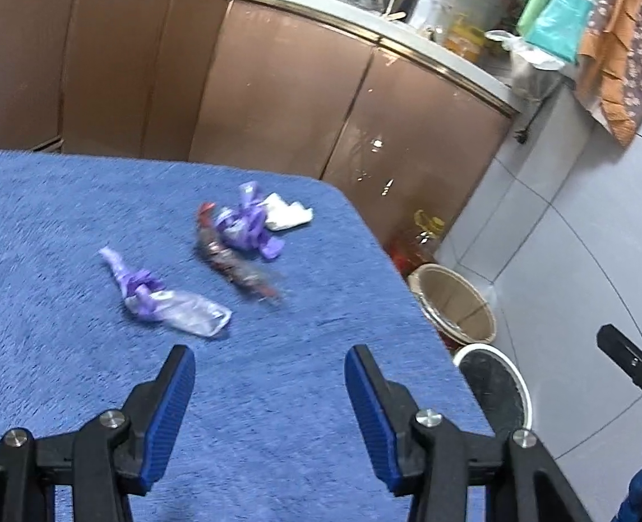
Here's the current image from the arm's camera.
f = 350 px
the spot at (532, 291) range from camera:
76cm.
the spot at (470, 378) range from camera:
68cm.
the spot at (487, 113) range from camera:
85cm.
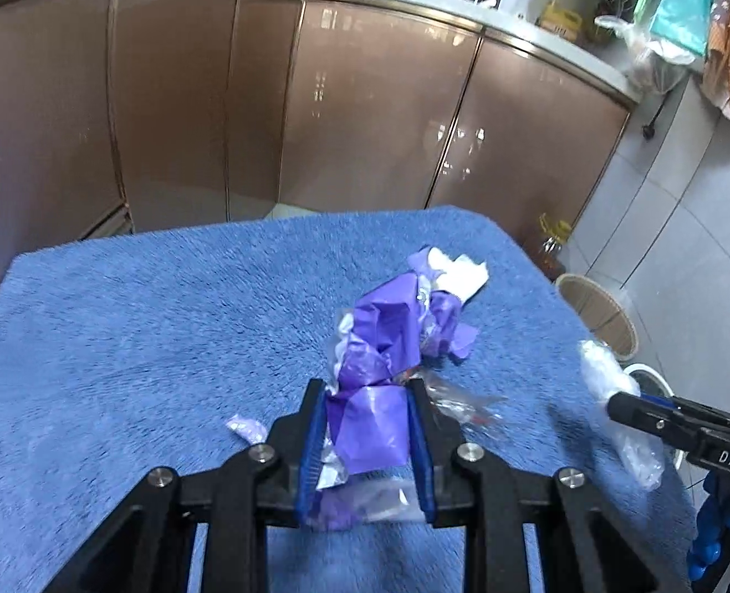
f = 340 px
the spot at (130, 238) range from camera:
26cm.
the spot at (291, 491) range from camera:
6cm.
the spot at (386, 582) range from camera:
13cm.
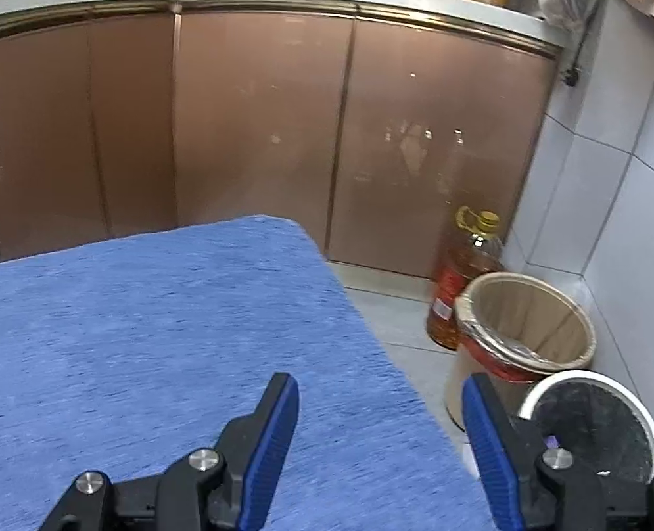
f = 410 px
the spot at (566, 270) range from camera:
77cm.
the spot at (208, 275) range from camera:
39cm.
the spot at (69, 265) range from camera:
38cm.
